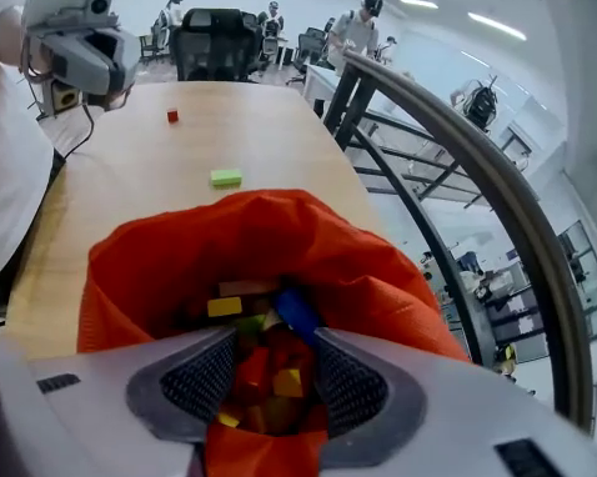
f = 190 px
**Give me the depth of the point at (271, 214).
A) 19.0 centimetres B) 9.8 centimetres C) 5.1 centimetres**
B

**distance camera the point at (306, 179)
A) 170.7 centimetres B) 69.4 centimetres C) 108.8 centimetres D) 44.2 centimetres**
D

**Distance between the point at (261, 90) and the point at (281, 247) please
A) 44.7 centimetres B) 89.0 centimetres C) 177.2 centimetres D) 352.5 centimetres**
B

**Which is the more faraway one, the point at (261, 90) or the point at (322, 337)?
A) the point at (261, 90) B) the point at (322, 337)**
A

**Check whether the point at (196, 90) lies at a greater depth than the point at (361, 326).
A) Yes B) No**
A

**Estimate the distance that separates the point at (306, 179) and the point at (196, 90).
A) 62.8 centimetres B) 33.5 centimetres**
A

